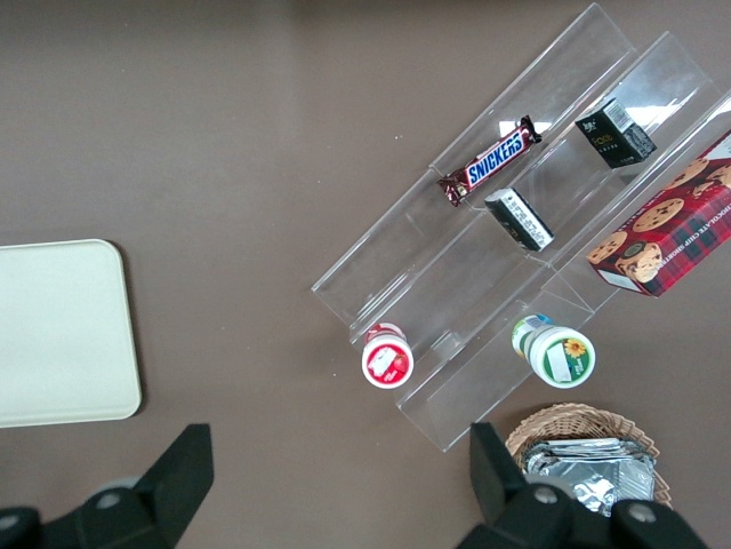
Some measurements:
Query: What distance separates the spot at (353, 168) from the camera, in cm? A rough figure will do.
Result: The camera is 60cm from the spot at (353, 168).
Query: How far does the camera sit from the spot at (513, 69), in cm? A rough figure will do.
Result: Its depth is about 58cm.
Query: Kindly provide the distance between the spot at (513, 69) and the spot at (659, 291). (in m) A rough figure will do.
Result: Somewhere around 0.35m.
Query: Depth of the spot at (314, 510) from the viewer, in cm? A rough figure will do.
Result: It's about 65cm away.
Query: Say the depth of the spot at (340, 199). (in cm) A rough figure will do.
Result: The camera is 60cm from the spot at (340, 199).
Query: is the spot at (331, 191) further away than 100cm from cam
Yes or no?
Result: No
